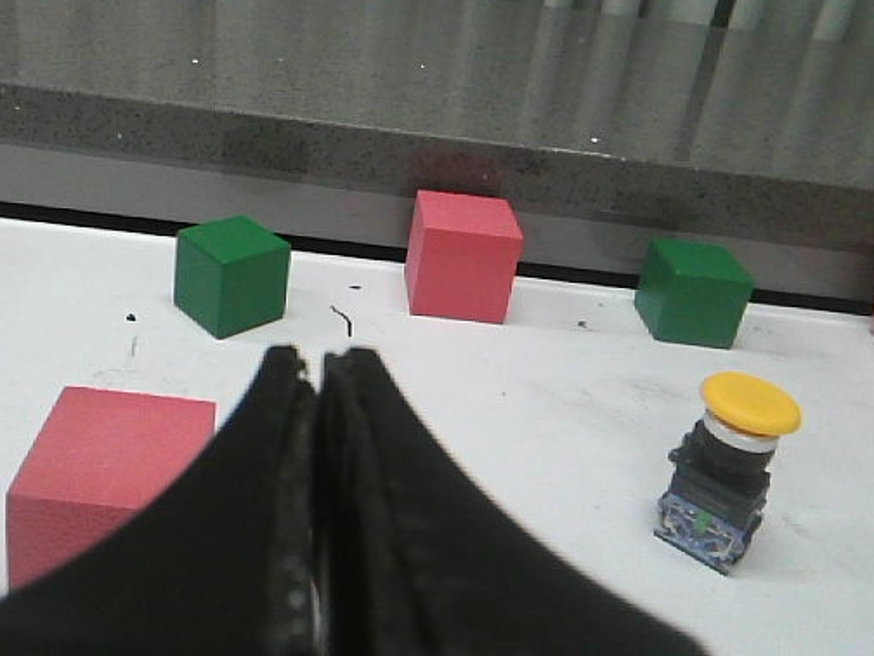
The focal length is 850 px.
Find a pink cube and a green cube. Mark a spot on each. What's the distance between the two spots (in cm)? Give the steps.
Pink cube: at (465, 236), depth ≈ 50.4 cm
Green cube: at (231, 262), depth ≈ 46.0 cm
Difference in the image plane ≈ 13.4 cm
Depth difference = 50.4 - 46.0 = 4.4 cm
Total distance = √(difference in the image plane² + depth difference²) = √(13.4² + 4.4²) = 14.1 cm
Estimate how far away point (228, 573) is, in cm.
6.5
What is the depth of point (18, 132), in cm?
56.5
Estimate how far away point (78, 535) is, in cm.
27.8
